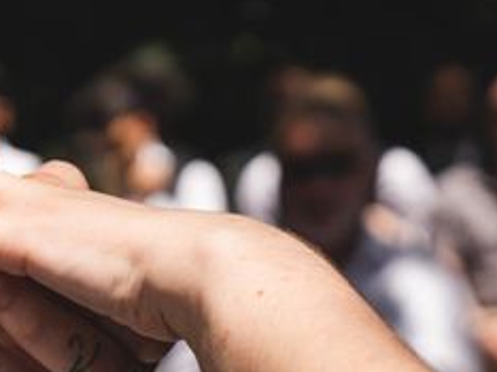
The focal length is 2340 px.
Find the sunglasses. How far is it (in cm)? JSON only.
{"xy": [317, 166], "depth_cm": 419.5}
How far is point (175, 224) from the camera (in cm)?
224.2
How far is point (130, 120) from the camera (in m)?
5.444
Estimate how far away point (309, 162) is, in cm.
420.3
